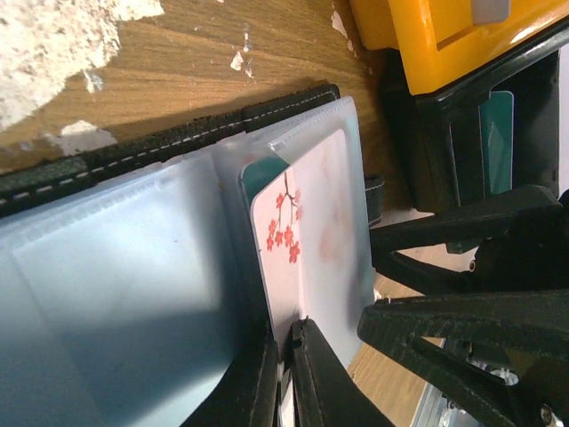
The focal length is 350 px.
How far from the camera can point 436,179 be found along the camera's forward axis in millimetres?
169

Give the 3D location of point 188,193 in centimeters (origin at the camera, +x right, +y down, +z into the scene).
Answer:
(-1.8, -0.5, 6.7)

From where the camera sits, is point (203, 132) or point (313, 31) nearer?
point (203, 132)

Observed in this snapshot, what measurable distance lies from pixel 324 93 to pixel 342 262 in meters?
0.060

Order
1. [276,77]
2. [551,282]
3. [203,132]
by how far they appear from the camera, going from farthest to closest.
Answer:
[551,282] → [276,77] → [203,132]

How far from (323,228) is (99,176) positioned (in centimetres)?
6.0

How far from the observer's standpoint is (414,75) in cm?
12.7

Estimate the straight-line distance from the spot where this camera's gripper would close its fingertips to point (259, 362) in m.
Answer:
0.027

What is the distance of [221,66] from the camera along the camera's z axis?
8.6 cm

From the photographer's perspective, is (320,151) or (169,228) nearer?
(169,228)

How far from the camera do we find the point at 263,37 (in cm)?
9.8

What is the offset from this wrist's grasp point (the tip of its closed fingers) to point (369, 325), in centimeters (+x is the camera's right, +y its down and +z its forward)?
(2.8, 0.1, 1.9)

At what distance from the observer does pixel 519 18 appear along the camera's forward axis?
0.397 feet

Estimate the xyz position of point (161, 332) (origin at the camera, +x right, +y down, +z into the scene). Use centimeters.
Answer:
(-2.3, 2.1, 6.4)

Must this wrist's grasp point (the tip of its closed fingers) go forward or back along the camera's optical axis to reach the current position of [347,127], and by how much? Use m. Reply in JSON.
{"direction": "forward", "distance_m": 0.018}

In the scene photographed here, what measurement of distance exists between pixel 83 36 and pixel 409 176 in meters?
0.184

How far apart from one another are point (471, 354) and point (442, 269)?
300 mm

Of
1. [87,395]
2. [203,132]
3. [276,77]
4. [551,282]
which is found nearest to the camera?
[87,395]

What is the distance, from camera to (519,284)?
0.499ft

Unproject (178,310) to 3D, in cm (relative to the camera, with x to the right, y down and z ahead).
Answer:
(-2.0, 1.8, 6.7)

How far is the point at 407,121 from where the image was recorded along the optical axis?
169 millimetres

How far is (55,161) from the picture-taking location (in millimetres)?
56

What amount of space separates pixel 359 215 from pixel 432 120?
5.2 centimetres

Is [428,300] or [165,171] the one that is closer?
[165,171]

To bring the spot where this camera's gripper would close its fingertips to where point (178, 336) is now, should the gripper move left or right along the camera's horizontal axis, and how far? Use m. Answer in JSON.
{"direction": "left", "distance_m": 0.021}

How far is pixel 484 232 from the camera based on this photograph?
144 millimetres

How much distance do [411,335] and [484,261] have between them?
0.229 feet
